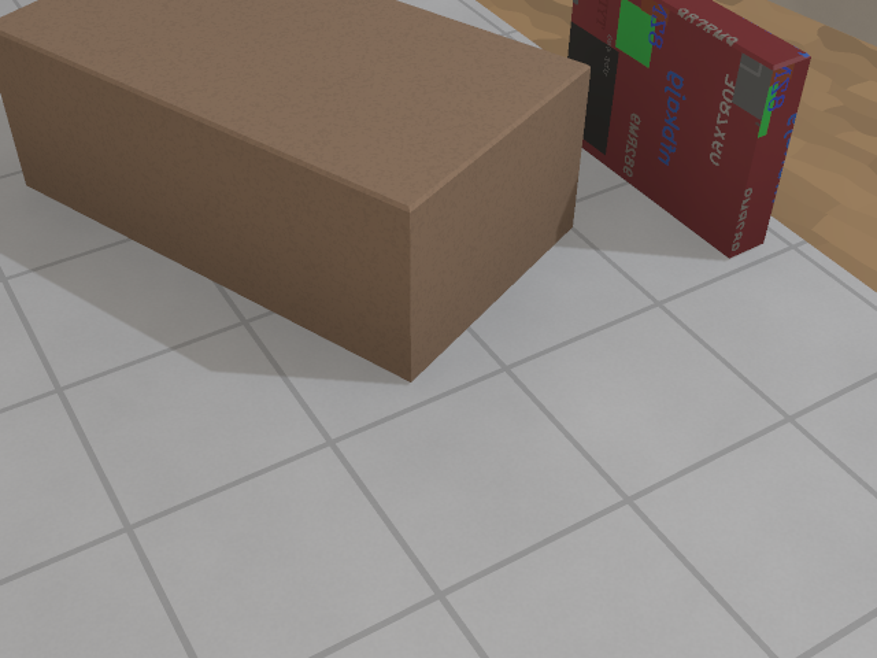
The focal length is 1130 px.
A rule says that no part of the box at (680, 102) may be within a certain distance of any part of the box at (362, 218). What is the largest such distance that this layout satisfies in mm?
26 mm
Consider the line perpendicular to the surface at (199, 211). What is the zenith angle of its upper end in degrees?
90°
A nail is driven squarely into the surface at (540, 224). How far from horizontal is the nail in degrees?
0°
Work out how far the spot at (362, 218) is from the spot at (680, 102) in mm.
99 mm
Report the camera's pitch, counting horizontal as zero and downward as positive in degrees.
42°
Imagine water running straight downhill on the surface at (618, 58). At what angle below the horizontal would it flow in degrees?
90°
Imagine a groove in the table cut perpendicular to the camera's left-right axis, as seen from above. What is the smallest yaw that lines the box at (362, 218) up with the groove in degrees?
55°
